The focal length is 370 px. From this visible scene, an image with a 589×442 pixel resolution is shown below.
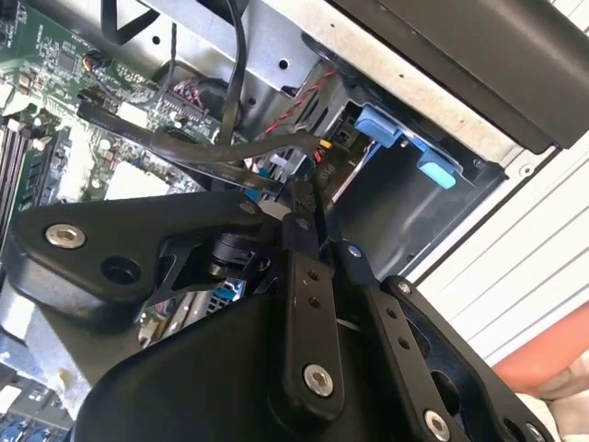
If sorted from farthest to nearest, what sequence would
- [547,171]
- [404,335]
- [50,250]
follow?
[547,171], [404,335], [50,250]

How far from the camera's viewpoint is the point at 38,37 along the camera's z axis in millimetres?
260

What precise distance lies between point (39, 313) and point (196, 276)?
0.134ft

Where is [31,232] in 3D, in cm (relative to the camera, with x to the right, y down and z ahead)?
(-4.8, 0.2, 6.6)

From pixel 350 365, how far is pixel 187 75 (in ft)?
0.846

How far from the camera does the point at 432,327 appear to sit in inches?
4.02

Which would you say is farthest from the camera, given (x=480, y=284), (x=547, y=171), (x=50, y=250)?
(x=480, y=284)

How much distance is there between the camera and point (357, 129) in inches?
5.58

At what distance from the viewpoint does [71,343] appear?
64 mm

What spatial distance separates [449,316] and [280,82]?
32.7 centimetres

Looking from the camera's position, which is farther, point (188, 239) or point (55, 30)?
point (55, 30)

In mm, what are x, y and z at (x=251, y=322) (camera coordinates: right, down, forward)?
(-9, 22, 79)

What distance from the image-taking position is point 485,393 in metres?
0.084

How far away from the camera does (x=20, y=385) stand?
0.323 meters

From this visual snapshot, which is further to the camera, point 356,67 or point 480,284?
point 480,284

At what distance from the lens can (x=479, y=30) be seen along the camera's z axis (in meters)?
0.112

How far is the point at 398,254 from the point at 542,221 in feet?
0.754

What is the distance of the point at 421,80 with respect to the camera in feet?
0.398

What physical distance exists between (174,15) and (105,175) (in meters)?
0.180

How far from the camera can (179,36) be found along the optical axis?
0.860ft

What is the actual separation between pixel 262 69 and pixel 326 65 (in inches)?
1.30

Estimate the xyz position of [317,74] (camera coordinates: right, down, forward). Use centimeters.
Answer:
(1.2, -7.4, 18.4)

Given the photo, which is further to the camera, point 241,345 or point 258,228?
point 258,228
